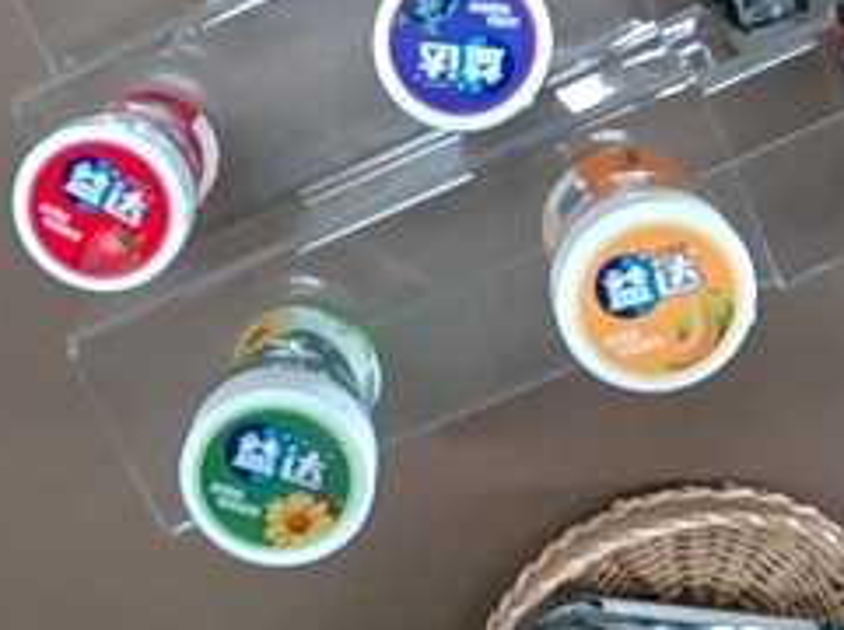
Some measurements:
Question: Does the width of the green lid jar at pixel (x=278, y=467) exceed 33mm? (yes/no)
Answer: yes

